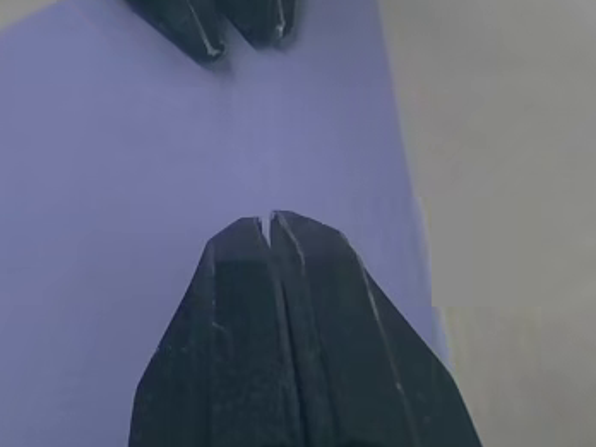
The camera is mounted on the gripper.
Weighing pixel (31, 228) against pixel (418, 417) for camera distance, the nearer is pixel (418, 417).
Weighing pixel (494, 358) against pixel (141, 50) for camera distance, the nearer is pixel (494, 358).
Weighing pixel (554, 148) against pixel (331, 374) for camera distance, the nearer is pixel (331, 374).
